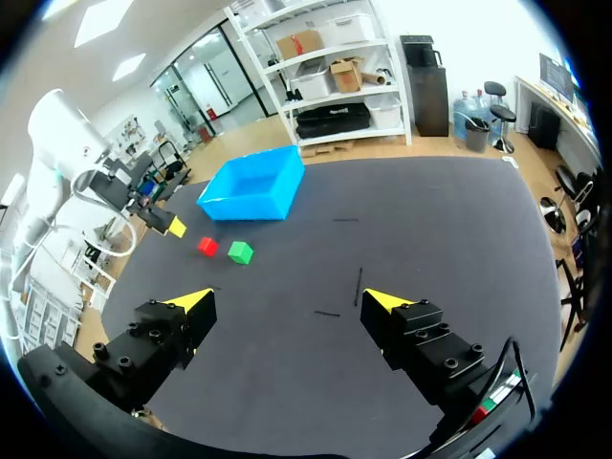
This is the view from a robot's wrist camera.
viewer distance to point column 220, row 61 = 2.62 m
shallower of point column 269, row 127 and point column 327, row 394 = point column 327, row 394
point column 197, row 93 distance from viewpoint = 3.19 m
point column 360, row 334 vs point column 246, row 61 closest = point column 360, row 334
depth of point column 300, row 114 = 1.85 m
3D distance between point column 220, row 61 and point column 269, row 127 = 1.76 m
